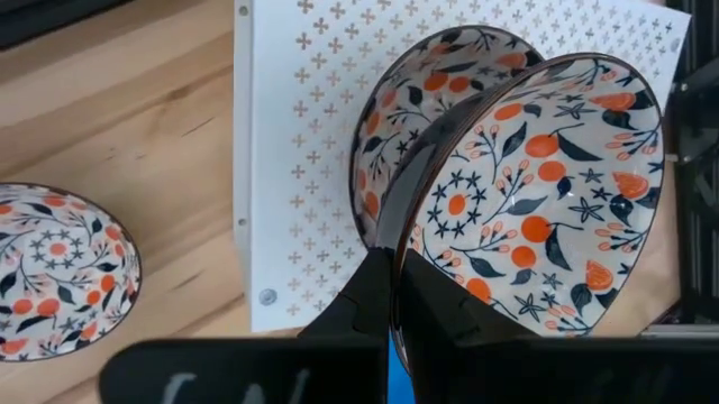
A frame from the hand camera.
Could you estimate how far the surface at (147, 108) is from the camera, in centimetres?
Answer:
26.9 centimetres.
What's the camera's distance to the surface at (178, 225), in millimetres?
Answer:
299 millimetres.
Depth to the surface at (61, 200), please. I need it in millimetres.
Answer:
244 millimetres.
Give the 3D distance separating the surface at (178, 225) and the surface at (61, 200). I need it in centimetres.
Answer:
7.8 centimetres.
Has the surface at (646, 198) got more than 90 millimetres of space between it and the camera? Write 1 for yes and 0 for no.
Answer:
1
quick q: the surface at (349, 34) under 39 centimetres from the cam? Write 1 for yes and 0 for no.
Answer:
1
